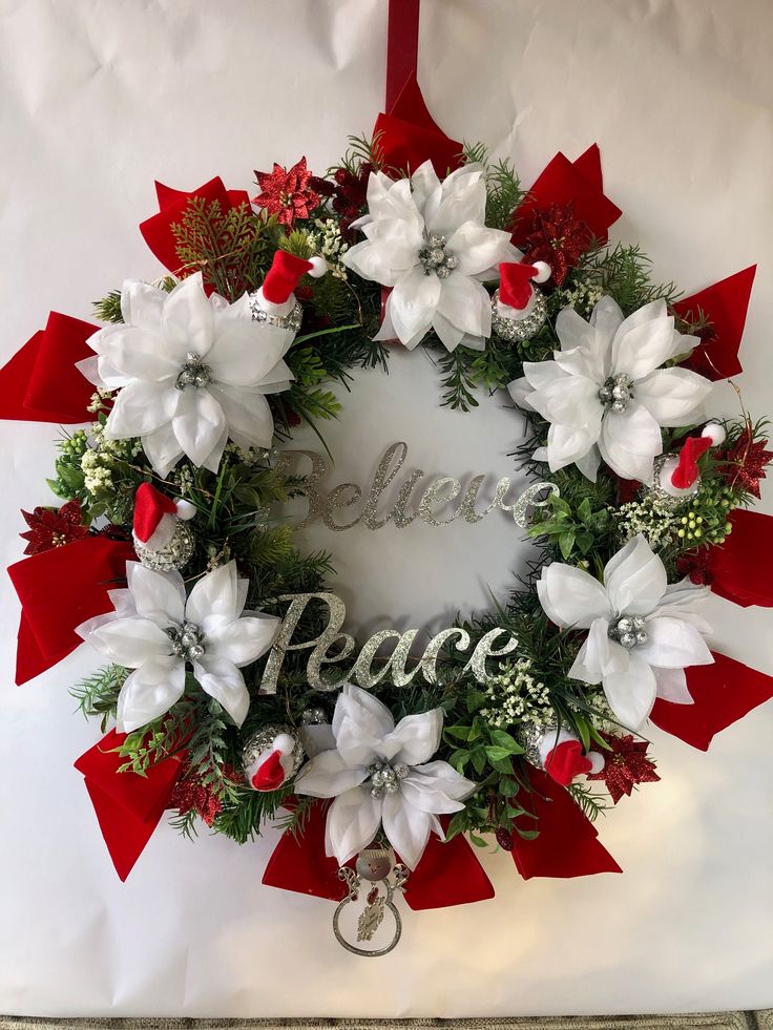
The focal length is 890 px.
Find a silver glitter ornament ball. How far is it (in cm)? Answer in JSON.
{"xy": [266, 743], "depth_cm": 65.9}
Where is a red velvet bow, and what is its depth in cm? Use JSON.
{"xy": [422, 884], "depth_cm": 72.7}
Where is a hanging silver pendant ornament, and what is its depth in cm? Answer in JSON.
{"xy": [374, 899], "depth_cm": 73.1}
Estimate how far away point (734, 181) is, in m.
0.800
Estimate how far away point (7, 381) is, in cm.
68.5
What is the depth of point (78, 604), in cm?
64.6
